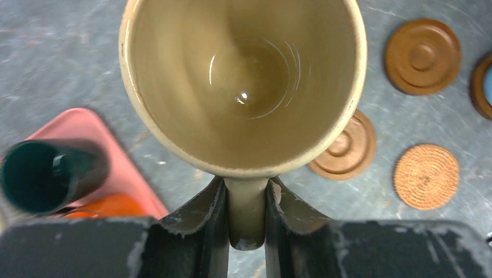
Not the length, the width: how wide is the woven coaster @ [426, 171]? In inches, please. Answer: 3.9in
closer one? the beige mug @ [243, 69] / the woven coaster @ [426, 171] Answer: the beige mug
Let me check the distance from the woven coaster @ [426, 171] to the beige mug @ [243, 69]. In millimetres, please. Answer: 363mm
